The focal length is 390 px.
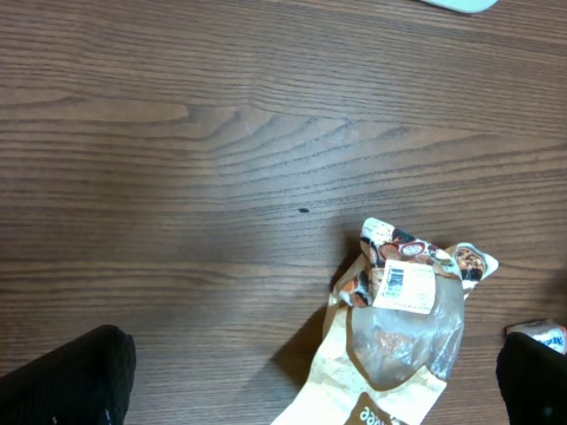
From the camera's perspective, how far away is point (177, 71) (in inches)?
11.89

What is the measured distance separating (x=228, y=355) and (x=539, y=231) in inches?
12.44

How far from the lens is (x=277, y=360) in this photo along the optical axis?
1.065ft

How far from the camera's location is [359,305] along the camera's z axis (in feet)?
0.976

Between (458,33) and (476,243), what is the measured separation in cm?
19.4

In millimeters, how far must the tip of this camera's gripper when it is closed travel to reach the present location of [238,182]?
229

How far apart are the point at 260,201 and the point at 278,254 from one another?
0.046 m

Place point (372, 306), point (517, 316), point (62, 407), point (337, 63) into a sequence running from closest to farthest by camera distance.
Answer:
point (62, 407) → point (372, 306) → point (337, 63) → point (517, 316)

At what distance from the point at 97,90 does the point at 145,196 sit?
0.085 meters

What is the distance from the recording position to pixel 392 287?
0.280 meters

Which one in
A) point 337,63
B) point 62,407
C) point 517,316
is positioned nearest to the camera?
point 62,407

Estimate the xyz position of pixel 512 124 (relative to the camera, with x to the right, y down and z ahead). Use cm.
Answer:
(21.8, -8.4, 34.8)

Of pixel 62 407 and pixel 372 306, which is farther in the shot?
pixel 372 306

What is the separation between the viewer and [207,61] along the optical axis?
0.305 meters

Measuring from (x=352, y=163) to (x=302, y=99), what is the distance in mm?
67

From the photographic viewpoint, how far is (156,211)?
0.305 metres

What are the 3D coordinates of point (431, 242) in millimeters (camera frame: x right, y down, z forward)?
(136, 28, 341)

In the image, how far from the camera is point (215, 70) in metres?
0.306

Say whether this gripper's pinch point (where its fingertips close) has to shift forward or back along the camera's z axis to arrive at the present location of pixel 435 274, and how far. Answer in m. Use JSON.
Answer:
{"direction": "forward", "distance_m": 0.197}

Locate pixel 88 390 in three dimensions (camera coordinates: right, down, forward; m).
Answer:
(-0.041, 0.038, 0.084)

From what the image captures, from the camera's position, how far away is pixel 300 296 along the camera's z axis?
325mm

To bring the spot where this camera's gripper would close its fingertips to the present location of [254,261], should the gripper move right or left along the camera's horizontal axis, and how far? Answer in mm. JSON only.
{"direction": "left", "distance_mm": 30}

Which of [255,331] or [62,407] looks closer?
[62,407]

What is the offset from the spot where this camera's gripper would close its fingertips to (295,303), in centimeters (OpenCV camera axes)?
(0.4, 4.3, 23.0)

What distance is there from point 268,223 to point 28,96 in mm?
196

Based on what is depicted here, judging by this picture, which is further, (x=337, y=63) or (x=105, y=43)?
(x=337, y=63)

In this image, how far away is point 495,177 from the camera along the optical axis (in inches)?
13.71
